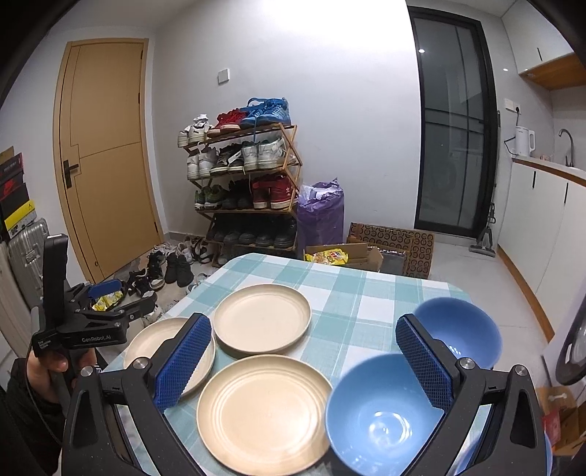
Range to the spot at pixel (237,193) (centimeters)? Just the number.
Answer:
122.5
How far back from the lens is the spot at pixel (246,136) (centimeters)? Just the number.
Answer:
123.6
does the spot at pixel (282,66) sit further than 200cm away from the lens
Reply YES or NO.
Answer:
NO
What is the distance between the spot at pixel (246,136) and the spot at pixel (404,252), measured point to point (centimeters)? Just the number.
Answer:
115.8
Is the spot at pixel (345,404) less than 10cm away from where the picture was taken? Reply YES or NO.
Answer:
NO
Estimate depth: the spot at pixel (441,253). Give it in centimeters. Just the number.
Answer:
154.2
